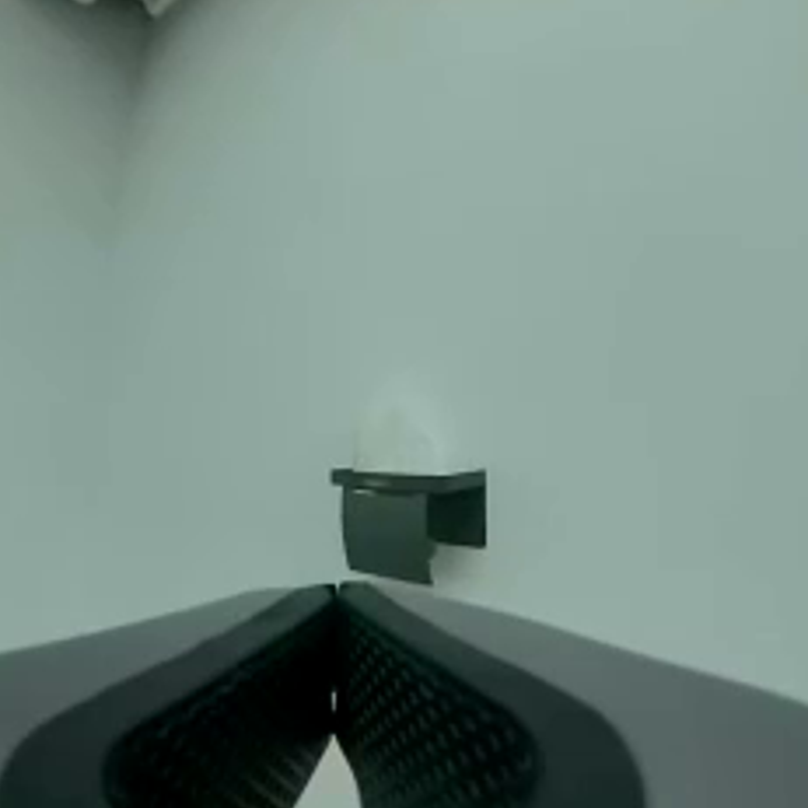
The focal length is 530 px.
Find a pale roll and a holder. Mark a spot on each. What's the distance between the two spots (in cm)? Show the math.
Pale roll: at (407, 435), depth ~ 80.6 cm
Holder: at (407, 515), depth ~ 67.0 cm
Offset across the image ~ 8.3 cm
Depth offset = 80.6 - 67.0 = 13.6 cm
Straight-line distance = sqrt(offset across the image**2 + depth offset**2) = sqrt(8.3**2 + 13.6**2) = 15.9 cm
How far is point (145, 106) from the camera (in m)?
1.708
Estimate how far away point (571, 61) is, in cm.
71.1
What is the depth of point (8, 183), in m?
1.441
